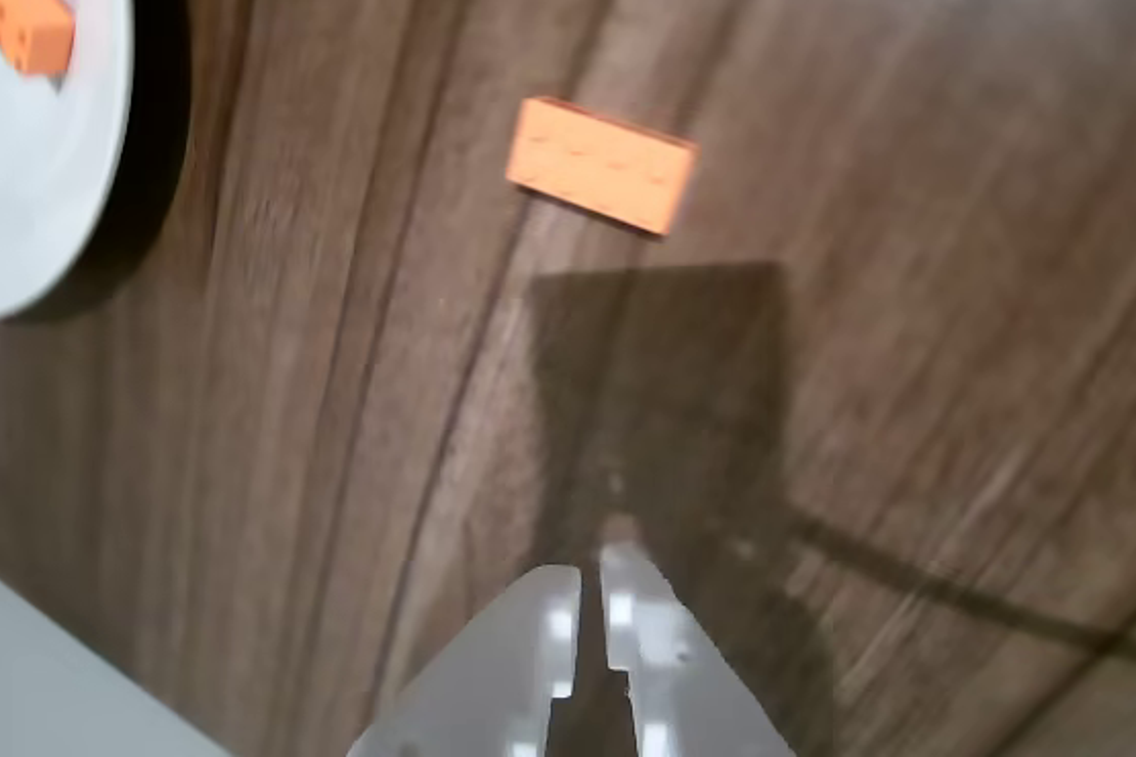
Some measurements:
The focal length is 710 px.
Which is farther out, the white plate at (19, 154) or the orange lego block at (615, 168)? the white plate
